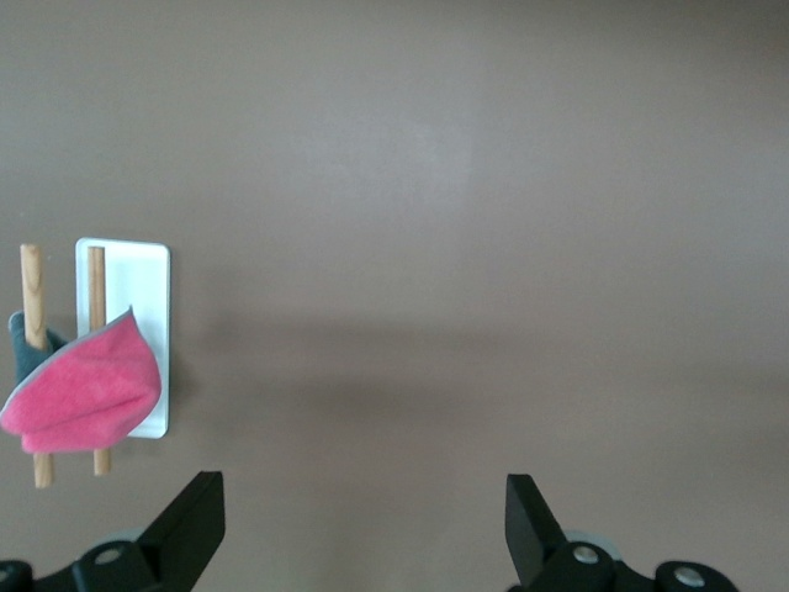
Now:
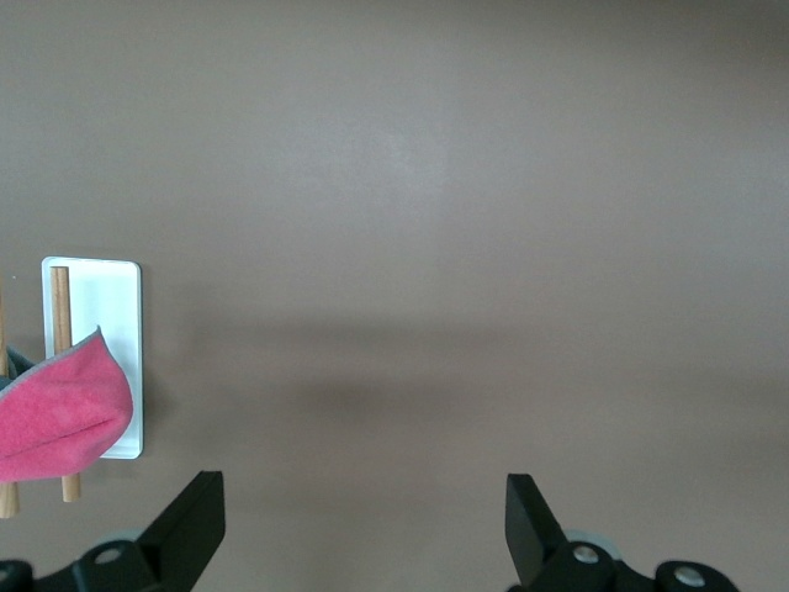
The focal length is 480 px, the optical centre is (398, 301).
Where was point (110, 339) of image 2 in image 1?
[140, 320]
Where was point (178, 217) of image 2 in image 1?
[207, 202]
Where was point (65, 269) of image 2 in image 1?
[102, 249]
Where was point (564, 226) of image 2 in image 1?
[587, 218]
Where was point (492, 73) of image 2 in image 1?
[519, 65]
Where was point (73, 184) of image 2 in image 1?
[107, 168]
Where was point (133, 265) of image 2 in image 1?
[164, 248]
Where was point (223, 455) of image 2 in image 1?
[241, 441]
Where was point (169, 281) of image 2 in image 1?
[197, 265]
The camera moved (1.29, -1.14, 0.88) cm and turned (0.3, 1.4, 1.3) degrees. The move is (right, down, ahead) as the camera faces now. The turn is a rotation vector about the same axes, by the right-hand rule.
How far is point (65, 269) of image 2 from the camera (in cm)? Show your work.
In image 1: (102, 249)
Lens distortion: small
Corrected for the turn = (102, 249) rotated by (-0.3, -1.4, -1.3) degrees = (85, 258)
Shift in x = 85 - 65 = 20 px
Pixels from centre = 85 - 398 = -313 px
Depth = (focal length * move right - pixels from centre * move ahead) / shift = (480 * 1.29 - (-313) * 0.88) / 20 = (619.2 - (-275.44)) / 20 = 894.64 / 20 = 44.7 cm
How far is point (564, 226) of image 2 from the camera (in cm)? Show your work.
In image 1: (587, 218)
Lens distortion: small
Corrected for the turn = (587, 218) rotated by (-0.3, -1.4, -1.3) degrees = (572, 217)
Shift in y = 217 - 226 = -9 px, too small to triangulate
Estimated depth ~ 56.0 cm
